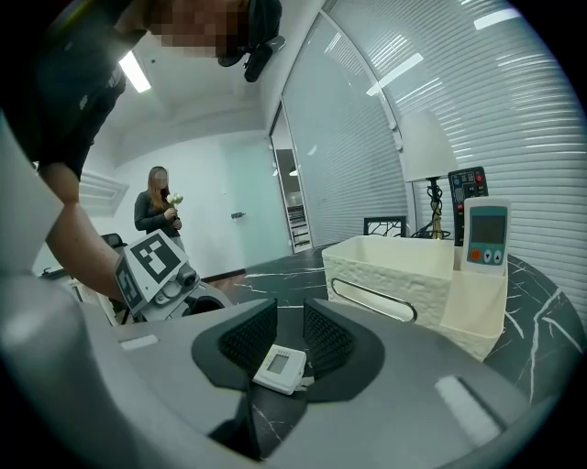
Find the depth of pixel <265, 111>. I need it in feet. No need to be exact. 6 ft
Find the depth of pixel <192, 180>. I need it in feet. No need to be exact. 6 ft
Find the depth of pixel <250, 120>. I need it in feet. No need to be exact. 7 ft
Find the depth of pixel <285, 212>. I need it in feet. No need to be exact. 8 ft
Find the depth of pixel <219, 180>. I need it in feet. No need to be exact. 7 ft
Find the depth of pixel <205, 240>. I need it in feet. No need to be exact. 7 ft
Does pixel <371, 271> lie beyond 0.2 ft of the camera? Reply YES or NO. YES
